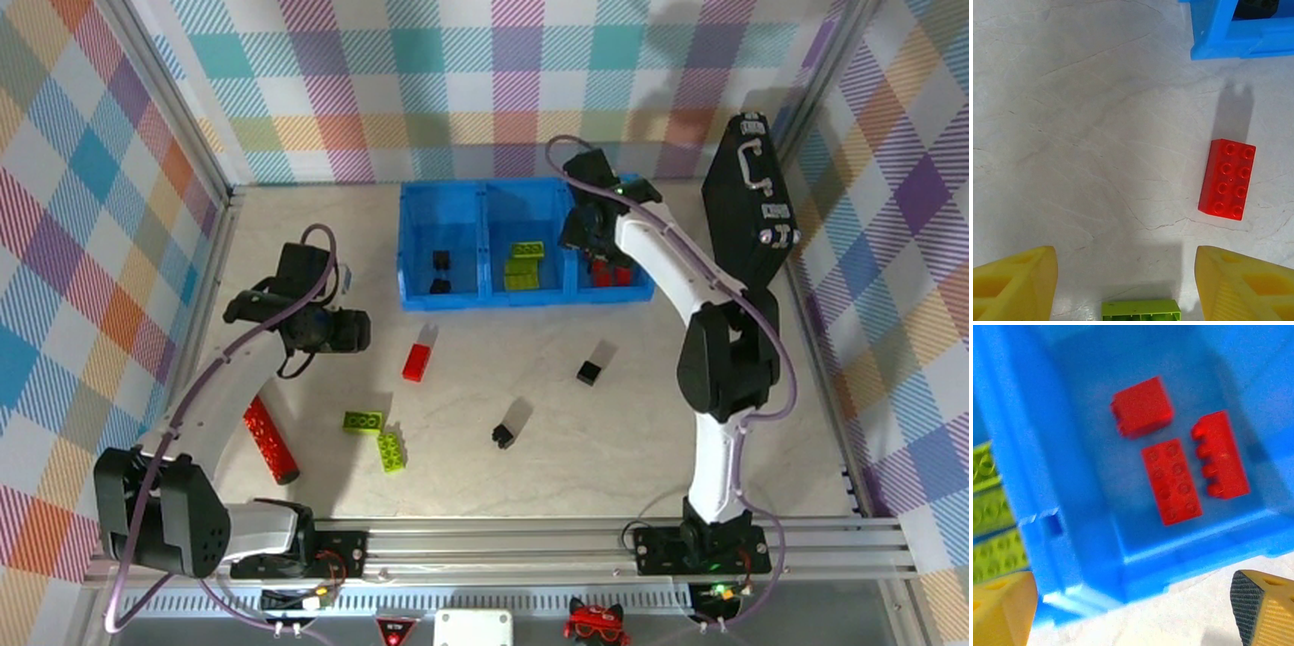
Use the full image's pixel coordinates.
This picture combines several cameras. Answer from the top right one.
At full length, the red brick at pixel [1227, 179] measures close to 6.2 centimetres.
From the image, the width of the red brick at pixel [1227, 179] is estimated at 3.5 centimetres.
